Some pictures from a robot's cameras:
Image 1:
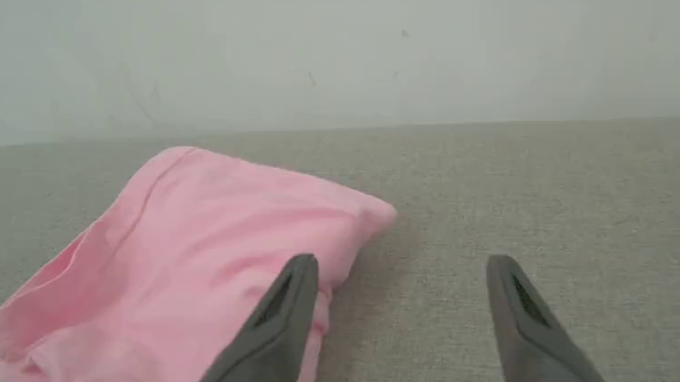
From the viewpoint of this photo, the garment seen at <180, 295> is 251 mm away.
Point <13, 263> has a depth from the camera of 370 mm.
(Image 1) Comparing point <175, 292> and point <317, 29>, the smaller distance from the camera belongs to point <175, 292>.
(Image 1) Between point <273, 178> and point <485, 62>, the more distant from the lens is point <485, 62>.
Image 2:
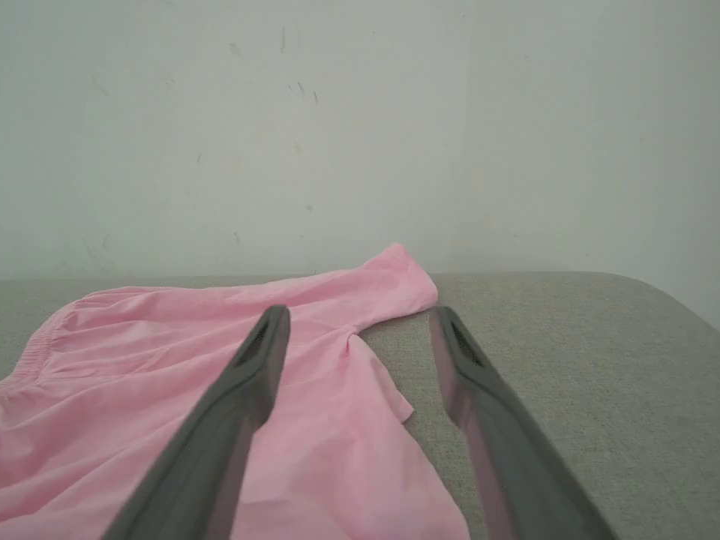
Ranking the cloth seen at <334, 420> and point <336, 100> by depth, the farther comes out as point <336, 100>.
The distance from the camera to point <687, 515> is 176 mm.
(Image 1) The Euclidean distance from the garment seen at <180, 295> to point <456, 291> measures 150 mm.
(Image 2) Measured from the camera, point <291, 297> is 378 mm away.
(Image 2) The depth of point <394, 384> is 282 mm.
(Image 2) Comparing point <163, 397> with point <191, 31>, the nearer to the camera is point <163, 397>.
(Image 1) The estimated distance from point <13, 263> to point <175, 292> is 196 mm.
